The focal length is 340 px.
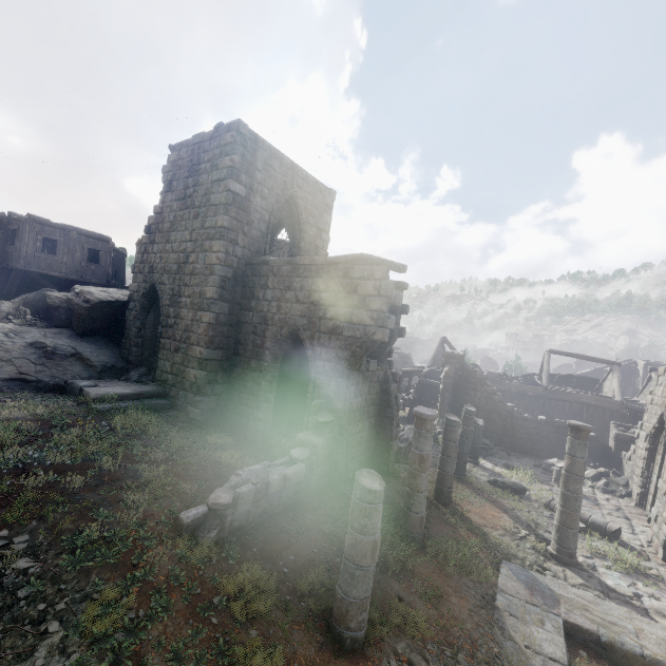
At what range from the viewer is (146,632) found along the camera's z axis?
14.8 feet

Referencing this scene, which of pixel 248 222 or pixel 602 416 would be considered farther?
pixel 602 416

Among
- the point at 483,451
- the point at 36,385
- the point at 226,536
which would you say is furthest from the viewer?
the point at 483,451

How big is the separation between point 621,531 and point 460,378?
12279 millimetres

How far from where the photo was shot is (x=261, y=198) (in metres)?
12.7

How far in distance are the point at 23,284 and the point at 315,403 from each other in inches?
880

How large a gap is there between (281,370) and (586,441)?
425 inches

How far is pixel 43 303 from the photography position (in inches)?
658

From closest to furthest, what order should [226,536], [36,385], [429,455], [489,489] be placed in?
[226,536] → [429,455] → [36,385] → [489,489]

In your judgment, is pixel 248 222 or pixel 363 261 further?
pixel 248 222

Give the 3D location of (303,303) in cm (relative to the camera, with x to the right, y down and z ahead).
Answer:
(-94, -95, 1075)

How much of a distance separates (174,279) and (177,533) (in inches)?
372

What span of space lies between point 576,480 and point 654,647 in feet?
11.7

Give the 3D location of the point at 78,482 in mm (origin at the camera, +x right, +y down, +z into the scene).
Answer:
(-4949, 2909, 6585)

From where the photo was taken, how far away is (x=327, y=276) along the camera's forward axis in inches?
405

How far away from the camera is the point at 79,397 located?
35.6 feet

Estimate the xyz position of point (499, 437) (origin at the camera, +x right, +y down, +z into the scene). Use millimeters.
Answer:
(10745, 6713, 21767)

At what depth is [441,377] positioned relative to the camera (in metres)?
22.8

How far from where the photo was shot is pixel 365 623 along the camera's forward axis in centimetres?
550

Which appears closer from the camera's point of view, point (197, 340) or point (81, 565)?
point (81, 565)

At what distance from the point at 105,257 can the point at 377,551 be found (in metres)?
25.1

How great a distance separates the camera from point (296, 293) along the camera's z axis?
10952 millimetres

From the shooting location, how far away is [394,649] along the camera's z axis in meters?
5.65
